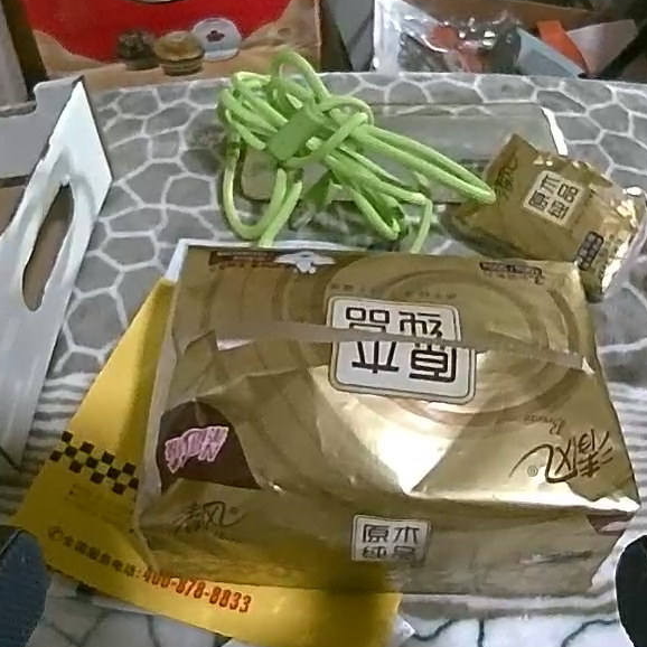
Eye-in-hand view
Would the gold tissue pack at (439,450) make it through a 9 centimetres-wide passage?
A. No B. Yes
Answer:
A
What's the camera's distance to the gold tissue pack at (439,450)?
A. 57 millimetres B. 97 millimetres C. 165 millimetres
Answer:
C
